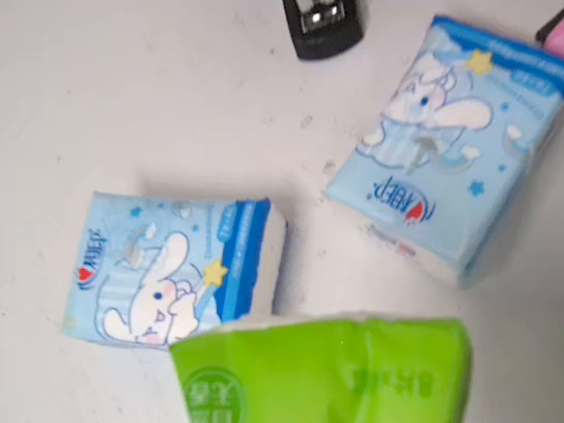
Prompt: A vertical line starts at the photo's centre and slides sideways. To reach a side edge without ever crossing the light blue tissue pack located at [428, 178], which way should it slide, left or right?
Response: left

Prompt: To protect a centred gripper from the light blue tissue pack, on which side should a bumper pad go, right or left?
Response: right

